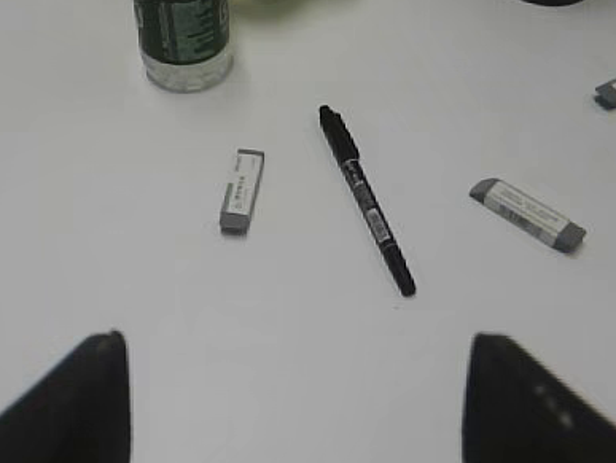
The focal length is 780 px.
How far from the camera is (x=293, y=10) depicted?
0.562 metres

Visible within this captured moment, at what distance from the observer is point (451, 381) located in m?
0.386

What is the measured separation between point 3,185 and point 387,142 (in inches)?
9.06

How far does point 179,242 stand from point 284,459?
0.133 meters

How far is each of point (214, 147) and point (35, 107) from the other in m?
0.121

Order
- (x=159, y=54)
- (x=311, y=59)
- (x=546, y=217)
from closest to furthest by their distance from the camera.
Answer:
(x=546, y=217) → (x=159, y=54) → (x=311, y=59)

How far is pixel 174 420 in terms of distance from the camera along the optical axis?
368 millimetres

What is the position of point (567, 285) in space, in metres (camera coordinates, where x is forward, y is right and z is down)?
(0.422, 0.136, 0.028)

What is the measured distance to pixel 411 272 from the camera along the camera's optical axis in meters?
0.423

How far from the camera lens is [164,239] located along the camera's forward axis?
0.431m

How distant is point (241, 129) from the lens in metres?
0.485

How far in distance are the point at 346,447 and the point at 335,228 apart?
0.125 metres

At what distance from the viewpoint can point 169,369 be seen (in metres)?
0.383

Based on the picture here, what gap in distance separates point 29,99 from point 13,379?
19.9 cm

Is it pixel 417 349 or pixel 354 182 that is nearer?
pixel 417 349

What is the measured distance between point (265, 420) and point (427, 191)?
168 millimetres

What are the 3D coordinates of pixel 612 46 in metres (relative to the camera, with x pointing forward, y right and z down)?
(0.545, 0.210, -0.128)

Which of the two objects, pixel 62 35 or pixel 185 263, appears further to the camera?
pixel 62 35

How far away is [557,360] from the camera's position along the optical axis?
0.394 metres

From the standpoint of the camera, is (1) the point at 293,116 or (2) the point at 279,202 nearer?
(2) the point at 279,202

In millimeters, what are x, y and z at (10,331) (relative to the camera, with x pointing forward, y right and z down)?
(392, -149, 50)

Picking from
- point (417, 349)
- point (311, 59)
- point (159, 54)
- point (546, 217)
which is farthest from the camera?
point (311, 59)

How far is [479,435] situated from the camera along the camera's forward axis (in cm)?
11.3
